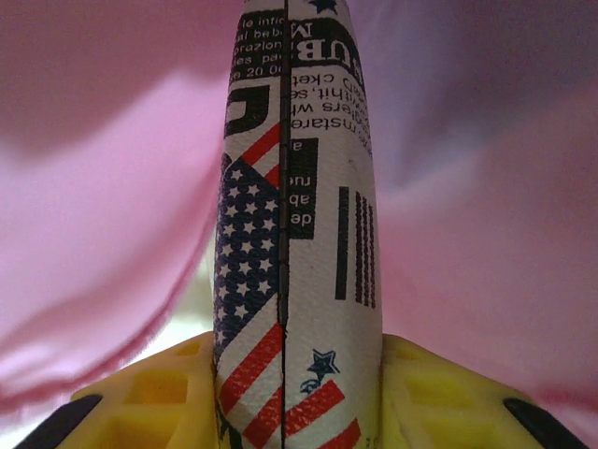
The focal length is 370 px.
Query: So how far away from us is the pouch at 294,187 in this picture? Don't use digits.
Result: three inches
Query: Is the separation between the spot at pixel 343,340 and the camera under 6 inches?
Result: yes
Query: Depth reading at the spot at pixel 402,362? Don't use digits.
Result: three inches
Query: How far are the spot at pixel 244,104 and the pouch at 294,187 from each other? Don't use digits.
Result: one inch
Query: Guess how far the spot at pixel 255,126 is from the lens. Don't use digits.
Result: three inches
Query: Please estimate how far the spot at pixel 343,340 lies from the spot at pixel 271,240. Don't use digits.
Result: one inch
